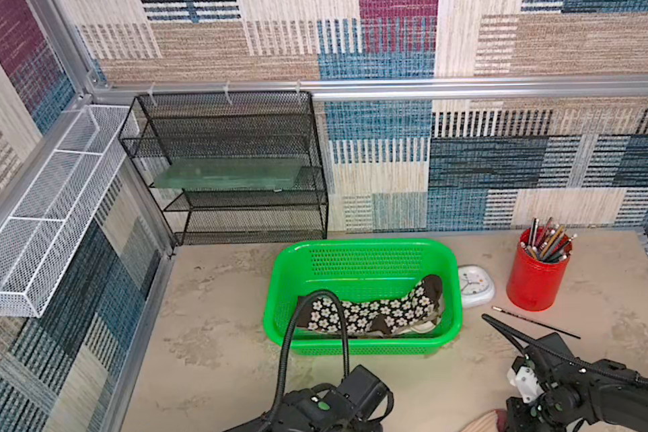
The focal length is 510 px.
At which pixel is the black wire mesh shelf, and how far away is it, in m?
(227, 163), 1.085 m
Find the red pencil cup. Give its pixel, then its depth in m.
(539, 263), 0.983 m
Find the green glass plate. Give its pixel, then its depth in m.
(270, 172), 1.088 m
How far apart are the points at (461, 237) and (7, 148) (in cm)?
88.9
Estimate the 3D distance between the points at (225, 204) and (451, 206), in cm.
52.3
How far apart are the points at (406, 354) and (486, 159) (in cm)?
45.7
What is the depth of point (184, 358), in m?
1.023
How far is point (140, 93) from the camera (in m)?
0.934
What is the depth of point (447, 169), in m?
1.137
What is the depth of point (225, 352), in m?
1.032
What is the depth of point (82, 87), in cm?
92.6
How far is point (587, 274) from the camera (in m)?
1.143
